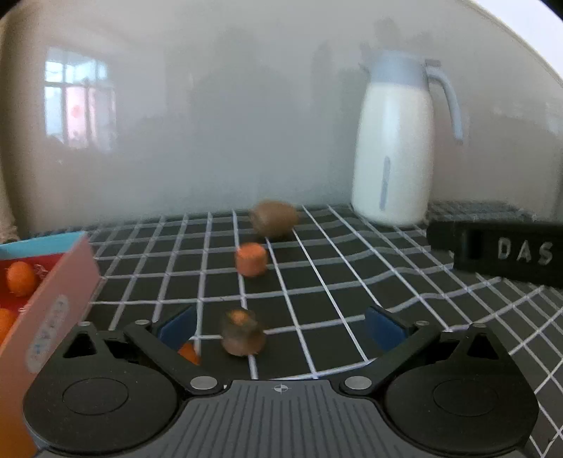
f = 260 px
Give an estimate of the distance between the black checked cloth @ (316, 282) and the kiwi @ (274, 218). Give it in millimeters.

101 millimeters

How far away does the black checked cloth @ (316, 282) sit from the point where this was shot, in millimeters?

252 millimeters

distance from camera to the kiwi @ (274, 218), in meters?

0.316 meters

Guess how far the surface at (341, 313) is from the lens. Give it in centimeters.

21.2 centimeters

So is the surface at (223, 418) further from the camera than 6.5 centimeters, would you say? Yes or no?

No

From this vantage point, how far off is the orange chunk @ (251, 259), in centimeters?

25.2 centimeters

